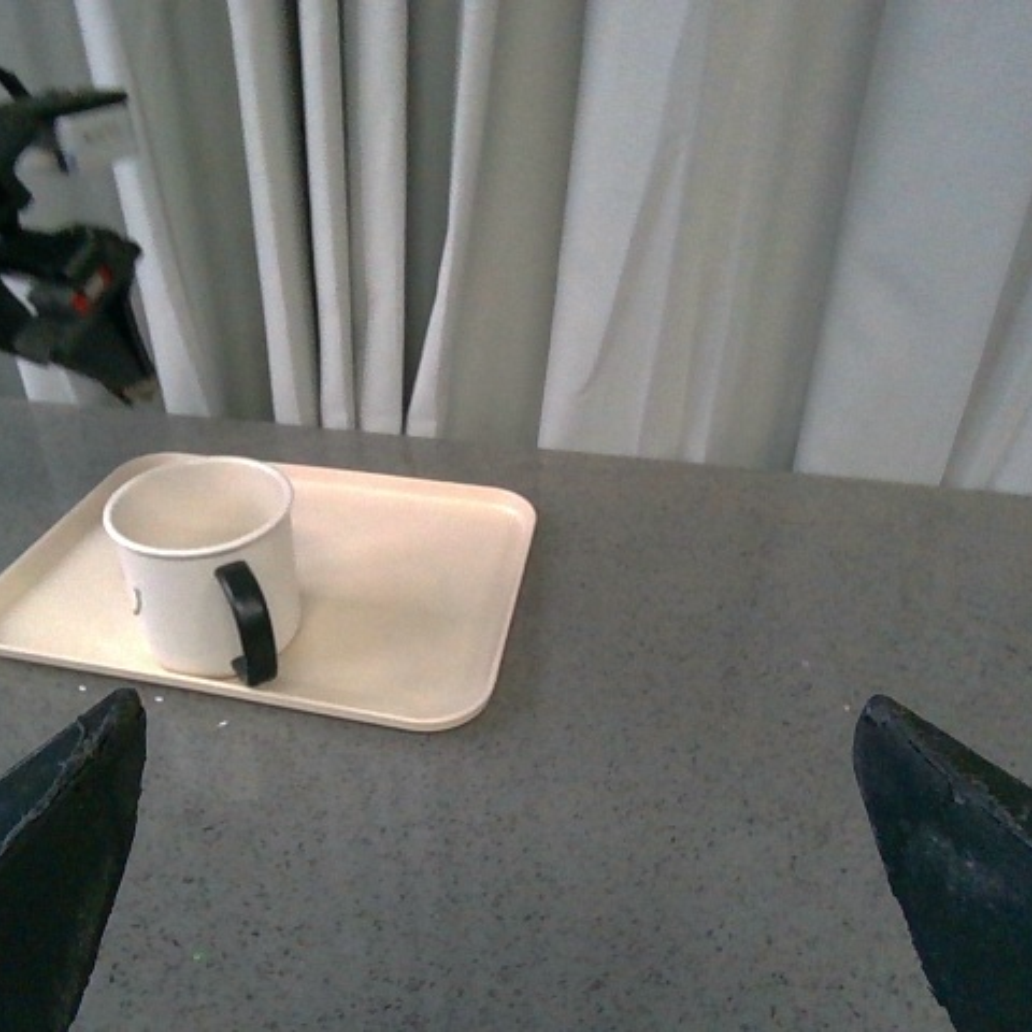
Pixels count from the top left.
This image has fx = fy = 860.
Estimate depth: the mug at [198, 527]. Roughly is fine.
48 centimeters
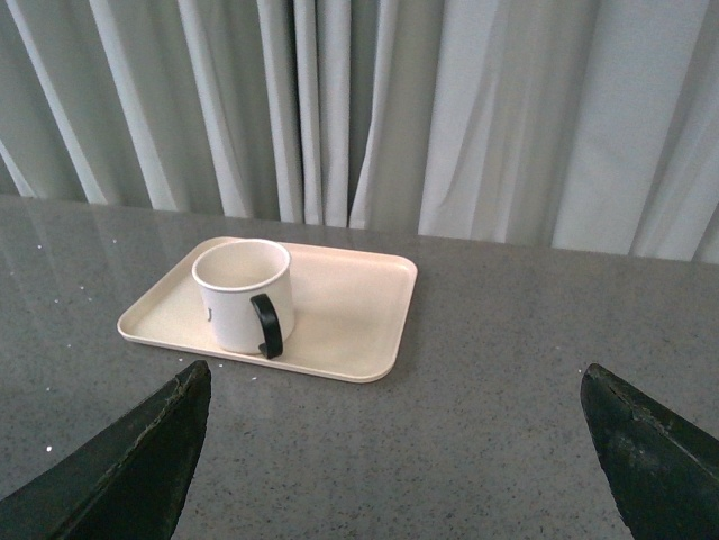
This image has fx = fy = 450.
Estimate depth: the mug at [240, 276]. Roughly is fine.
48 centimeters
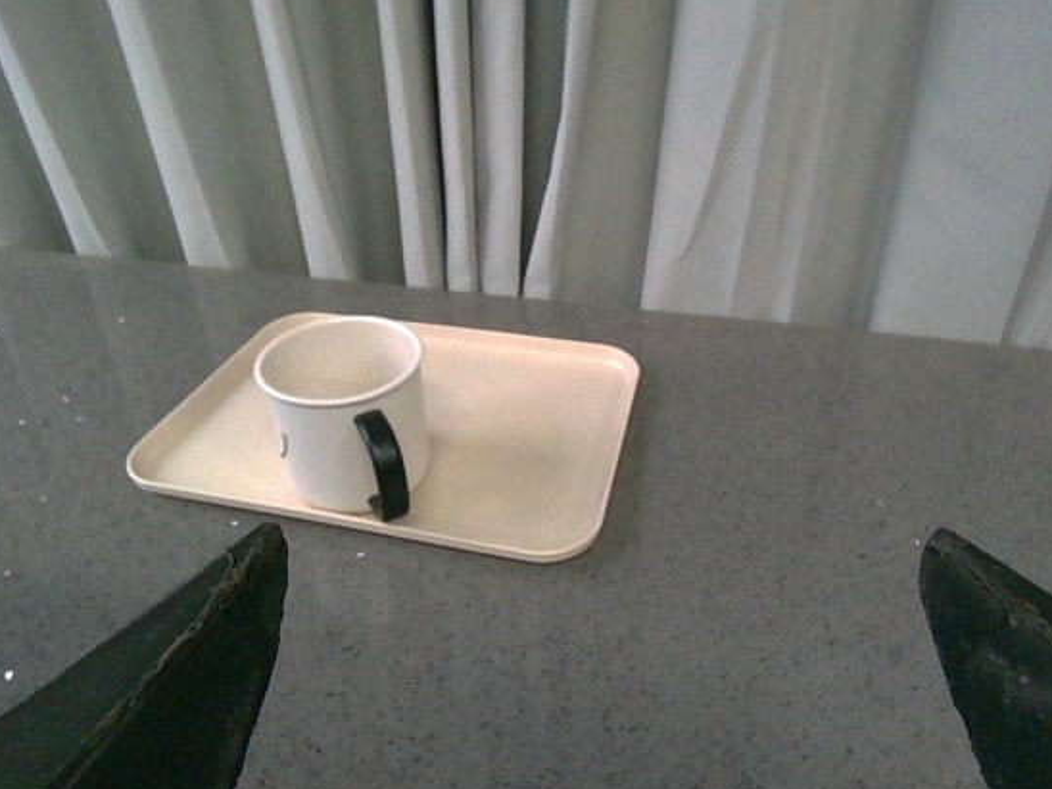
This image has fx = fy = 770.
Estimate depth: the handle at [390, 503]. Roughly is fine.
41 centimeters
